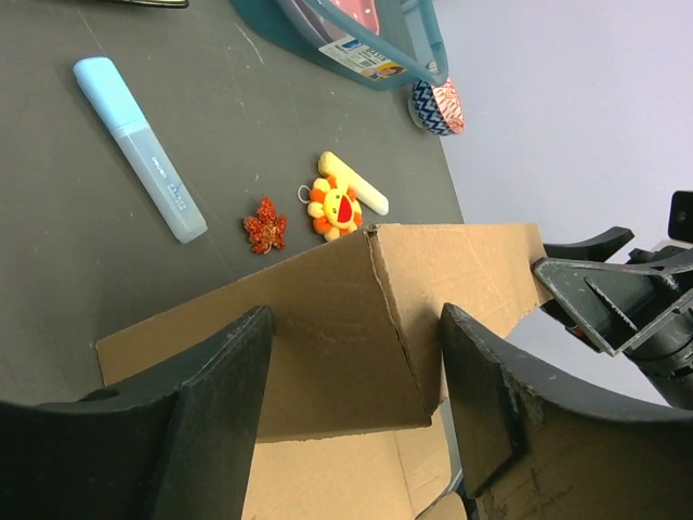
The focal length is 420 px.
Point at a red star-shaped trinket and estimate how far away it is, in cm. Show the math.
Pixel: (265, 228)
Edges: (259, 204), (273, 246)
Size in pixels = sqrt((273 - 259)^2 + (246 - 204)^2) = 44 px
True size: about 3.4 cm
Depth = focal length * true size / size in pixels = 420 * 3.4 / 44 = 32.5 cm
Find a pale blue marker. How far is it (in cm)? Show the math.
Pixel: (102, 83)
Edges: (126, 156), (156, 137)
Size in pixels = sqrt((156 - 126)^2 + (156 - 137)^2) = 36 px
True size: about 2.2 cm
Depth = focal length * true size / size in pixels = 420 * 2.2 / 36 = 25.7 cm
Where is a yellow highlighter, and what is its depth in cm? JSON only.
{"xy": [330, 165], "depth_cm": 41.4}
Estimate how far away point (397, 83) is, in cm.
55.7
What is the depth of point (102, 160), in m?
0.247
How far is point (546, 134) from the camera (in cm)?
71.1
